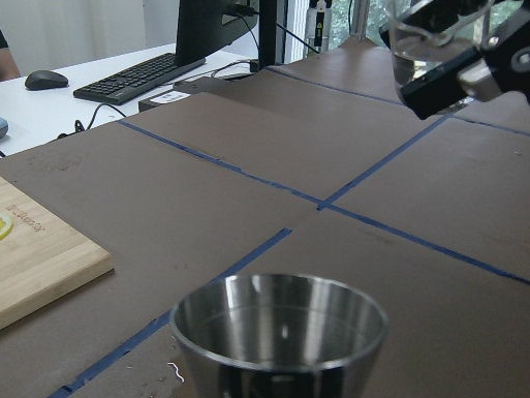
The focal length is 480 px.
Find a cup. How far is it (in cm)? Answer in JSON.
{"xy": [279, 348], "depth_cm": 13.4}
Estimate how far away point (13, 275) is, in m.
0.421
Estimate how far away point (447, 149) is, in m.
0.706
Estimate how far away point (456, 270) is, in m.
0.461
